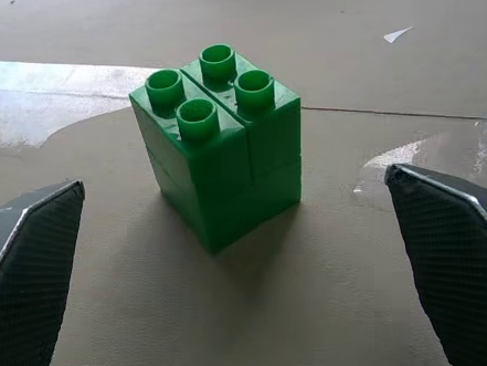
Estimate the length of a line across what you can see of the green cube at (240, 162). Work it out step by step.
Actual size ~ 5.3 cm
Opposite edges: (183, 67), (273, 216)
Size in pixels = sqrt((273 - 183)**2 + (216 - 67)**2) = 174 px
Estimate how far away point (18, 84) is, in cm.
23.3
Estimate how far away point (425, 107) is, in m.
0.163
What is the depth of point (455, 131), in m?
0.151
